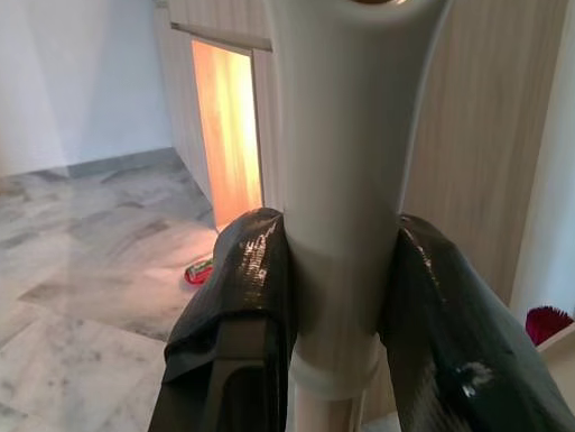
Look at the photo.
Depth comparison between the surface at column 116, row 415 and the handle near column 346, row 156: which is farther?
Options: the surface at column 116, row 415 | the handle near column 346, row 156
the surface at column 116, row 415
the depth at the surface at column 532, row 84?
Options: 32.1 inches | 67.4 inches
32.1 inches
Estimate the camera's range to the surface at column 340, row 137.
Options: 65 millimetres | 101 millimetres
65 millimetres
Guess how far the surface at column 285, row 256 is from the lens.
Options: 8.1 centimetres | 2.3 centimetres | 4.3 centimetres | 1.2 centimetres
8.1 centimetres
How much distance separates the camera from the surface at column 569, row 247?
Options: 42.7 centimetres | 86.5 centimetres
86.5 centimetres
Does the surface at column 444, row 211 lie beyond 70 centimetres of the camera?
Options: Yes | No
Yes
